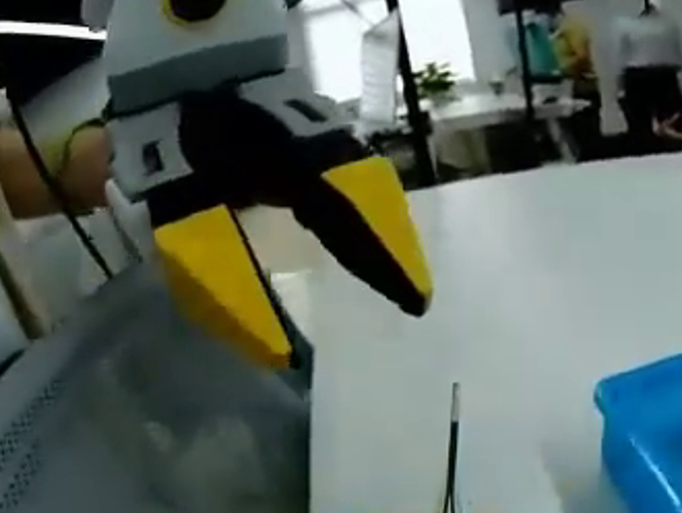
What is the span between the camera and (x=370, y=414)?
28.2 centimetres

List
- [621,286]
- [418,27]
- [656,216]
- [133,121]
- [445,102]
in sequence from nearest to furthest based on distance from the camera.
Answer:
[133,121]
[621,286]
[656,216]
[445,102]
[418,27]

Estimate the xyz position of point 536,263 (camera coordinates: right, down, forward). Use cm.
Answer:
(19.9, 0.5, 41.7)

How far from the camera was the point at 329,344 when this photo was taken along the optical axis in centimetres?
37.9

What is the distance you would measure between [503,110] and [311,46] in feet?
8.90

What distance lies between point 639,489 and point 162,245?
20.6cm

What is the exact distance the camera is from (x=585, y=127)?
2.12 metres

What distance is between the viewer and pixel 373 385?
1.014 feet

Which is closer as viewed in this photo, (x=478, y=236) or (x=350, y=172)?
(x=350, y=172)

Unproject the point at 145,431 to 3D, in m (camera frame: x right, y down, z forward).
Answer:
(-0.118, 0.094, 0.221)

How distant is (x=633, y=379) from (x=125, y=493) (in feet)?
0.90

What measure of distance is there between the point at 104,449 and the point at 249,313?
16.8 cm

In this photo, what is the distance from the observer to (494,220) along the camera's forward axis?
22.05 inches

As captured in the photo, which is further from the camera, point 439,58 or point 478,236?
point 439,58

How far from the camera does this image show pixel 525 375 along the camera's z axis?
0.27 meters

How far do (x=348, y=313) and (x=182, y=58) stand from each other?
1.029 feet

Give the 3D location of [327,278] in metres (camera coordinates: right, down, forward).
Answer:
(-0.016, 0.025, 0.513)

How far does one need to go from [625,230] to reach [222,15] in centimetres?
48.5

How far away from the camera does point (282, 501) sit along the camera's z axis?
0.25m

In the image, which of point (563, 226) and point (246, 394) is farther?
point (563, 226)

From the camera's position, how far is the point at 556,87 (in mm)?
2003

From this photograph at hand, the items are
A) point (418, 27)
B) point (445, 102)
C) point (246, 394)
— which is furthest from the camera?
point (418, 27)

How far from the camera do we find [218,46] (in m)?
0.15
